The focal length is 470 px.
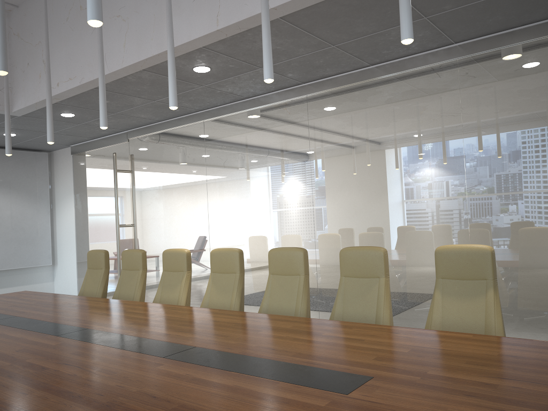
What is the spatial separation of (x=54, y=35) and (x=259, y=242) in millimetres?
3960

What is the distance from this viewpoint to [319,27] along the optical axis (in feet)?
15.0

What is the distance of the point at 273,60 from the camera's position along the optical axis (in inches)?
214

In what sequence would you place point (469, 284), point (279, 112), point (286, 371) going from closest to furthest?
point (286, 371) → point (469, 284) → point (279, 112)

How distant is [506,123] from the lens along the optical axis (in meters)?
4.95

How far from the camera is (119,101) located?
270 inches

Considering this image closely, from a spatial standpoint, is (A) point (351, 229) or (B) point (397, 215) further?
(A) point (351, 229)

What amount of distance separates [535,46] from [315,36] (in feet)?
7.29

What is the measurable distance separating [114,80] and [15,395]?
4.42 meters

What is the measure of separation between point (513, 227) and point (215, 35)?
11.8ft

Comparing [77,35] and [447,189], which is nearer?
[447,189]

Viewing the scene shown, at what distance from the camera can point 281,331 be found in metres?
3.28

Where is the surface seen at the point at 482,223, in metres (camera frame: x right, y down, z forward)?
(2.24, 0.20, 5.09)

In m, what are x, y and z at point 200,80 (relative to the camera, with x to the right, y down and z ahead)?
(-0.94, -1.59, 6.05)

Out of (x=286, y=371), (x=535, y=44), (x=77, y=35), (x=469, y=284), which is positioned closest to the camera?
(x=286, y=371)

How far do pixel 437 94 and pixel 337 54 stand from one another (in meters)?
1.22

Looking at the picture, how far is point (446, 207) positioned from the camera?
5.33 metres

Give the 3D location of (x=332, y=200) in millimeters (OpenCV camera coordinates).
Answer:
(762, -60, 6226)

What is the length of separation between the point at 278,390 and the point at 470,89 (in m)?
4.25

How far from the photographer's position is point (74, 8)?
600cm

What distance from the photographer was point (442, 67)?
17.5 feet

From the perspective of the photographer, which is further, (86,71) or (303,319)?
(86,71)

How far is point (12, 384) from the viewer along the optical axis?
7.96 feet
